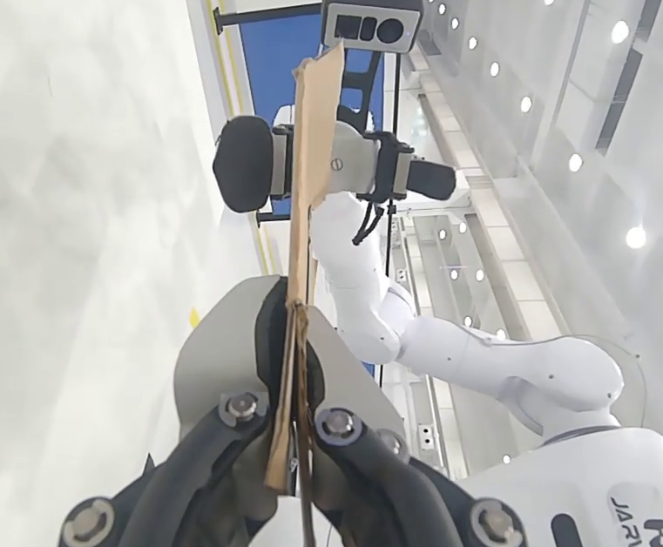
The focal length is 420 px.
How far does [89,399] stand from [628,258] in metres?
5.438

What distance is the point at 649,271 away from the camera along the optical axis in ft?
14.205

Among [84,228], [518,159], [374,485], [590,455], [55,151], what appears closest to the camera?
[374,485]

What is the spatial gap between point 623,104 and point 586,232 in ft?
4.503

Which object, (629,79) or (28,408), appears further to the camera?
(629,79)

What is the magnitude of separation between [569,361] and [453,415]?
5177 mm

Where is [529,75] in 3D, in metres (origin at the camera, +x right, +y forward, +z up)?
(2.582, 5.820, 2.585)

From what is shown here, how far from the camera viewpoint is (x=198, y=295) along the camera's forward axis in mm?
546

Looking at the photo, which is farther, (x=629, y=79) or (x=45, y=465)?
(x=629, y=79)

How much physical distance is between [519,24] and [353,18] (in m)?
6.826

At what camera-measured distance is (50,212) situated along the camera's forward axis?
0.256 metres

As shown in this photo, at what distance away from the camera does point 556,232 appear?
552.6 cm

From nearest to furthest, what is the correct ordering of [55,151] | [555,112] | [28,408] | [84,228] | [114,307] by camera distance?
[28,408] < [55,151] < [84,228] < [114,307] < [555,112]

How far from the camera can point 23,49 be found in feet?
0.780

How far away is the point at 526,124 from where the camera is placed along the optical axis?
6.017 metres

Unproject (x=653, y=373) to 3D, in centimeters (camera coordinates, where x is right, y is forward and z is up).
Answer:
(324.6, 424.7, -99.7)

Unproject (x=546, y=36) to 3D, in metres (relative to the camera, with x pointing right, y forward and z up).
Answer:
(2.621, 5.431, 2.890)

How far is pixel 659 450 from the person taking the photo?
44.4 centimetres

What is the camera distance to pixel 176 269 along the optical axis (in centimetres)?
46.9

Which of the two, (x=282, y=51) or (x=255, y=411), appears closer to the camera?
(x=255, y=411)

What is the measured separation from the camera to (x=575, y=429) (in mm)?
526

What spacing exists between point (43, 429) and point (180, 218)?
0.306 m

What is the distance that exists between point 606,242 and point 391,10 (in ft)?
17.972
